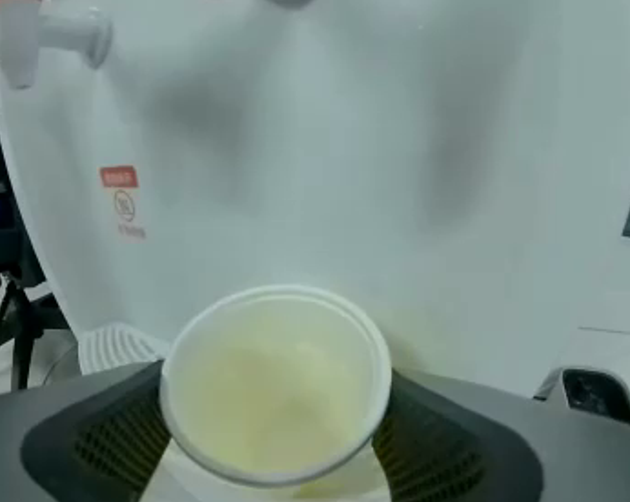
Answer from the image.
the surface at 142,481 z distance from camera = 2.2 inches.
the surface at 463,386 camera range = 2.7 inches.
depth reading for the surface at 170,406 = 2.7 inches.
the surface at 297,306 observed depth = 3.8 inches.
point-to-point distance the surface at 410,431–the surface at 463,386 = 0.7 inches.
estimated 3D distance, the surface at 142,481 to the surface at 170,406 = 1.0 inches.
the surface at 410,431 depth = 2.7 inches.
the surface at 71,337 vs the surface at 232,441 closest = The surface at 232,441.
